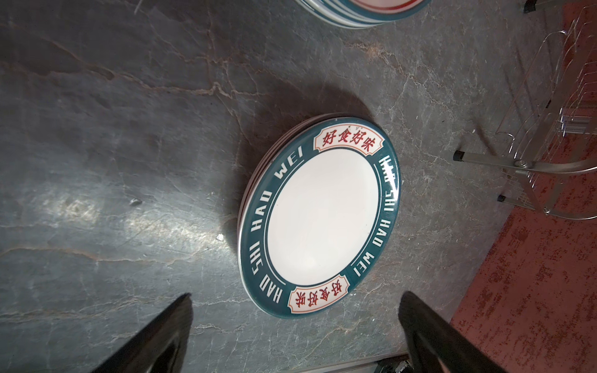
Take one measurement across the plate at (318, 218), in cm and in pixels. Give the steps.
Actual size ≈ 17.6 cm
Edges: (252, 300), (384, 133)
Size in the image = sqrt((384 - 252)^2 + (300 - 133)^2) = 213 px
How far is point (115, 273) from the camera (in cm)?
14.6
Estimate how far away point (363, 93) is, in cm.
21.2
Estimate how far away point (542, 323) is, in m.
0.554
